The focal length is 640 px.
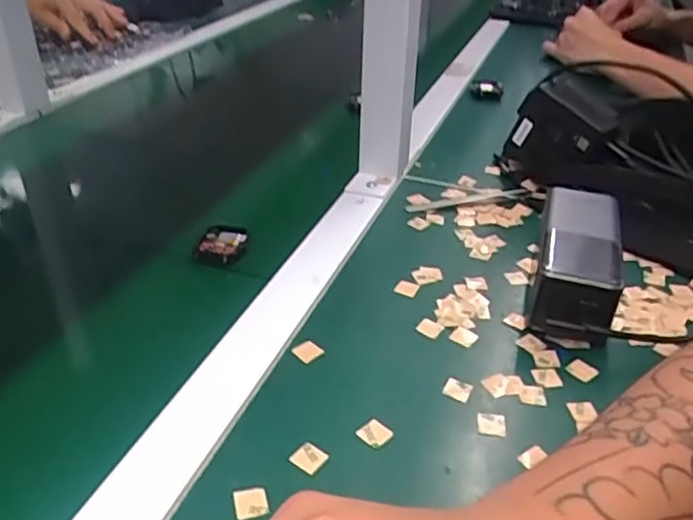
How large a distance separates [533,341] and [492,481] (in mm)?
121

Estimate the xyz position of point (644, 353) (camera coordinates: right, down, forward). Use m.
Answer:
(0.195, 0.061, 0.419)

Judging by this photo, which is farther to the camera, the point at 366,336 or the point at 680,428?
the point at 366,336

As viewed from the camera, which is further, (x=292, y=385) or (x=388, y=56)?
(x=388, y=56)

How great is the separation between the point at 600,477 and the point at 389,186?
0.41 m

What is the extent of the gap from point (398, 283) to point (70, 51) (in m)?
0.81

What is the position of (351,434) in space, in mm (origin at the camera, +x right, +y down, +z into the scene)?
(3, 96, 354)

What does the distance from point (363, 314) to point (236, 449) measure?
145 millimetres

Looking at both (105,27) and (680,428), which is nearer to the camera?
(680,428)

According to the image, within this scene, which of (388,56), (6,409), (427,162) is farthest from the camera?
(6,409)

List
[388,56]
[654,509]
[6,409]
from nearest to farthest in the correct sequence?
[654,509]
[388,56]
[6,409]

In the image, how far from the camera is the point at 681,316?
1.491ft

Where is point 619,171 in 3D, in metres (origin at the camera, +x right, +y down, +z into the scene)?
(0.233, -0.075, 0.549)

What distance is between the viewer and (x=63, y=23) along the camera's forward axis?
1025 mm

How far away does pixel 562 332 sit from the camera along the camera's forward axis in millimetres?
421

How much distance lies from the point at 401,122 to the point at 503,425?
34.2 cm

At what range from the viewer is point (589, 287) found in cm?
40.4

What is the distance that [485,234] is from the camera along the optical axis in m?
0.54

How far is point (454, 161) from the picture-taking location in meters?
0.69

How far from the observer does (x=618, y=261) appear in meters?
0.51

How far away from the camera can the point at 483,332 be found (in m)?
0.43

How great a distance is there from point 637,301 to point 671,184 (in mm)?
141

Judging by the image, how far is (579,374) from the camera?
1.320ft
